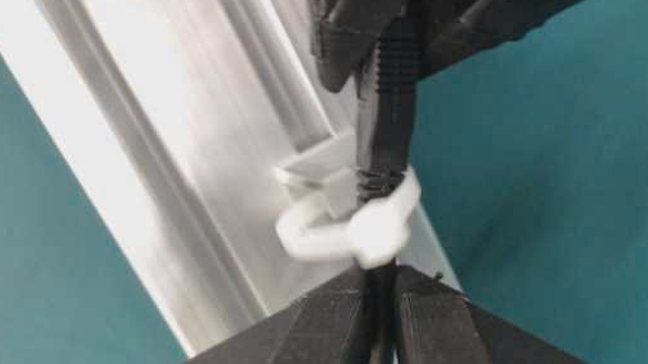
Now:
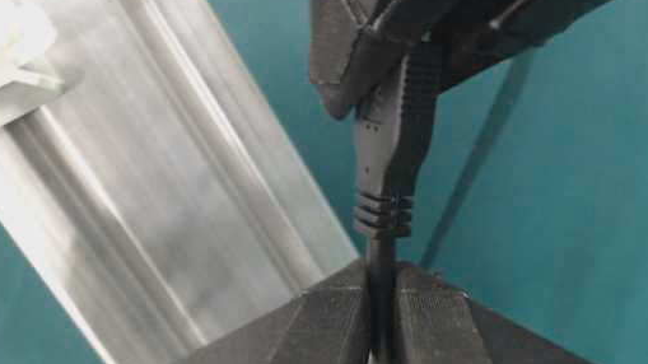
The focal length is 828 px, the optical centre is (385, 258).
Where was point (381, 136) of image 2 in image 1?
moved
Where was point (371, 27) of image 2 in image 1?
moved
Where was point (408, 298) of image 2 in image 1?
on the gripper
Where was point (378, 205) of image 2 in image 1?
moved
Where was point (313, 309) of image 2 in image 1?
on the gripper
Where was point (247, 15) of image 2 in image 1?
out of view
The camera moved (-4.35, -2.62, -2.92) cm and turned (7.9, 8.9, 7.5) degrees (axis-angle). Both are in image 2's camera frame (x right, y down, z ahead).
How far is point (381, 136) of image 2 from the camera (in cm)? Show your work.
Same point in image 1: it moved, so can't triangulate
Estimated depth ~ 12.9 cm
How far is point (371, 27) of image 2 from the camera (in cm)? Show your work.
Same point in image 1: it moved, so can't triangulate
Estimated depth ~ 11.1 cm
